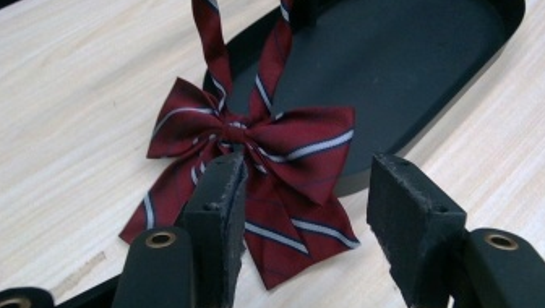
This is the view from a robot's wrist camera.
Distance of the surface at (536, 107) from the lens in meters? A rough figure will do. Close to 0.26 m.
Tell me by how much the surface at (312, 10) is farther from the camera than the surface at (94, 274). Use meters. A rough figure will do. The surface at (312, 10) is 0.10 m farther back.
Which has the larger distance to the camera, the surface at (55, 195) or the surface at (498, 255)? That would be the surface at (55, 195).
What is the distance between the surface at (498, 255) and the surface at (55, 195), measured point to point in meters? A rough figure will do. Close to 0.26 m.
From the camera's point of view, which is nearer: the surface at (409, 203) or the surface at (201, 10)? Closer: the surface at (409, 203)
